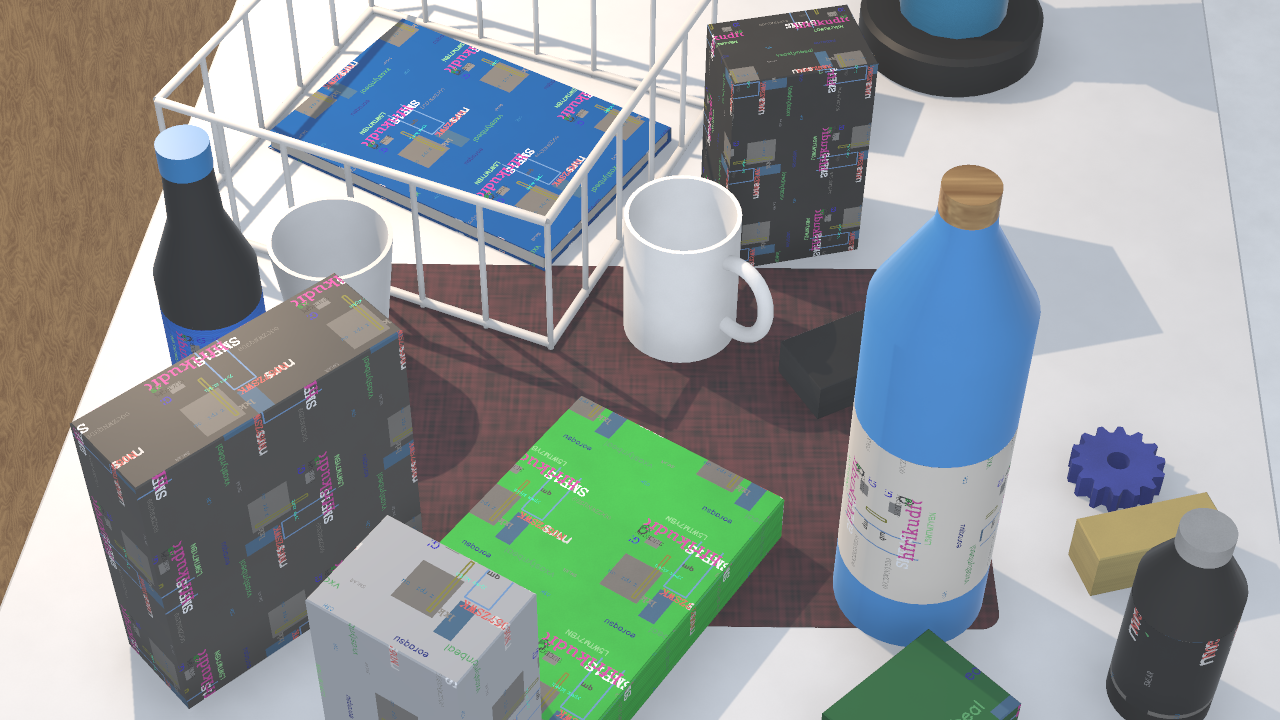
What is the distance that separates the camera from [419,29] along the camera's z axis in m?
1.592

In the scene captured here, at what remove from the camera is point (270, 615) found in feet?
3.877

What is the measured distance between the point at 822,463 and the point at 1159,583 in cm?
26.2

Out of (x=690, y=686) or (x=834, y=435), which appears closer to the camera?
(x=690, y=686)

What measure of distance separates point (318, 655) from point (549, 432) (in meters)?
0.262

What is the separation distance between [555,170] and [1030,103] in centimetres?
35.9

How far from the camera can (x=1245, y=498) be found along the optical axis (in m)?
1.293

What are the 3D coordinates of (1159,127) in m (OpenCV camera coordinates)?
(0.378, -0.169, 1.541)

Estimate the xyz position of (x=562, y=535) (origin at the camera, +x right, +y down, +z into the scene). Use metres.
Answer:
(-0.045, 0.101, 1.222)

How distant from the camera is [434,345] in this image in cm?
137.8

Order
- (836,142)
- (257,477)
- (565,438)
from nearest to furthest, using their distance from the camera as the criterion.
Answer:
1. (257,477)
2. (565,438)
3. (836,142)

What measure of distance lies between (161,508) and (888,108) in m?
0.695

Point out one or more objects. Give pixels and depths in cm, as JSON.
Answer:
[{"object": "bottle", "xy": [935, 419], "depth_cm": 107.6}, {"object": "mug", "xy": [686, 285], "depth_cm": 132.0}]

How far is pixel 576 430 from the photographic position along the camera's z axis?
1280mm

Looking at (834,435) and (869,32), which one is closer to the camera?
(834,435)

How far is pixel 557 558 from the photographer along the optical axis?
3.971 ft

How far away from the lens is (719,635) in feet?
3.993

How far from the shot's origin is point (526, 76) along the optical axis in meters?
1.554
